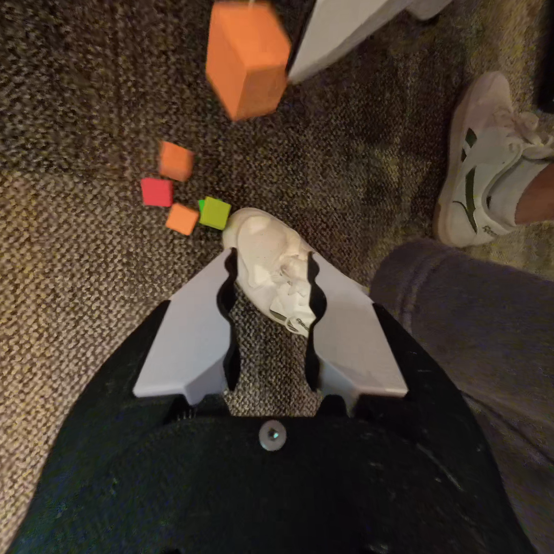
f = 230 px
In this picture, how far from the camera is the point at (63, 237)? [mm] 239
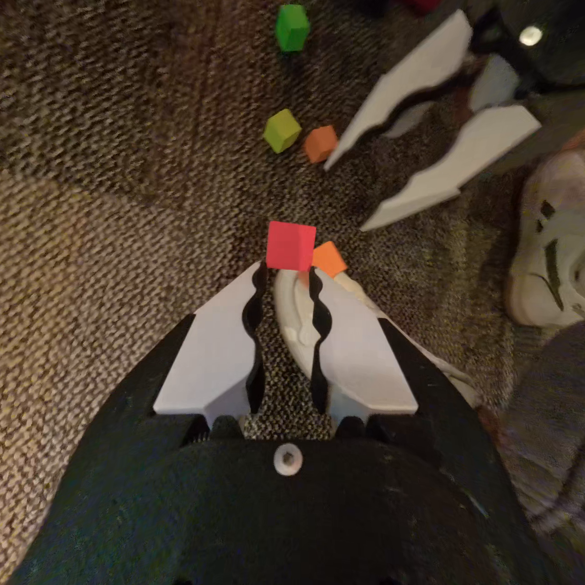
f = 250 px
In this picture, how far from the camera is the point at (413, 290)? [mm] 335
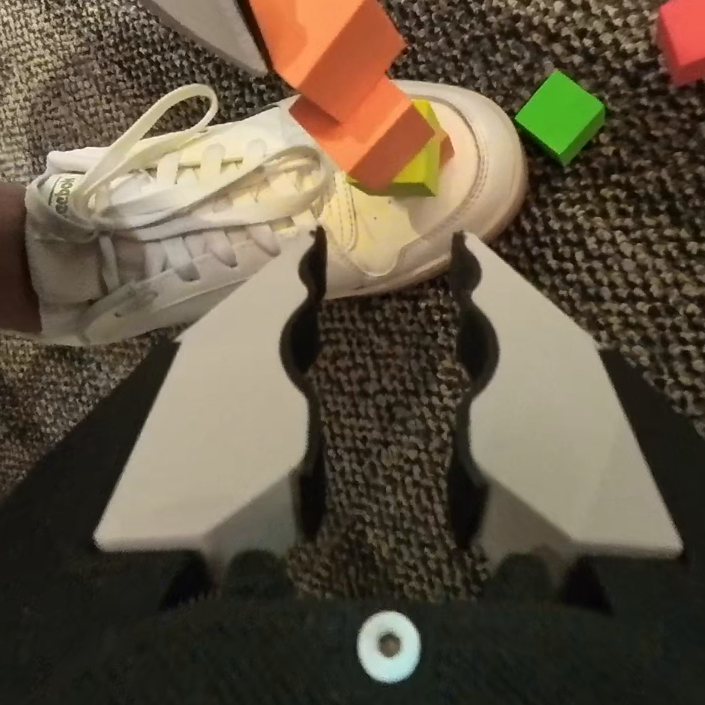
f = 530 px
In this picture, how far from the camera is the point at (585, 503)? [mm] 68
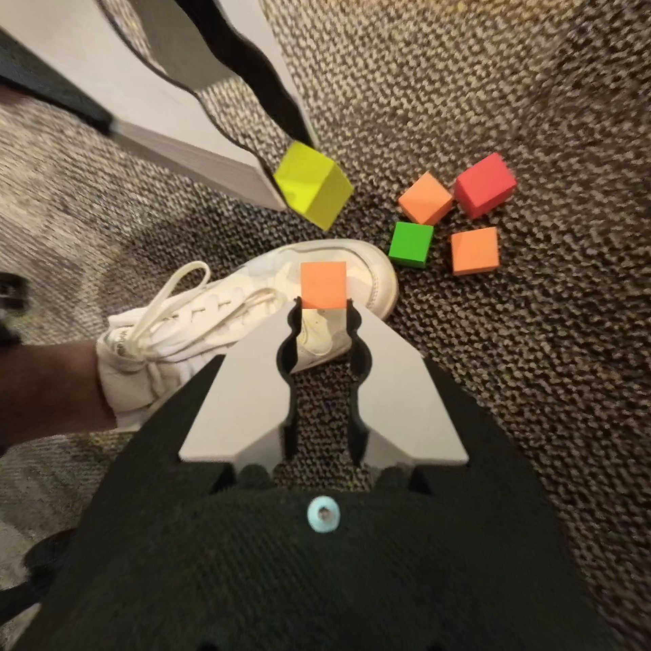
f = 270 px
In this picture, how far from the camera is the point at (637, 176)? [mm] 168
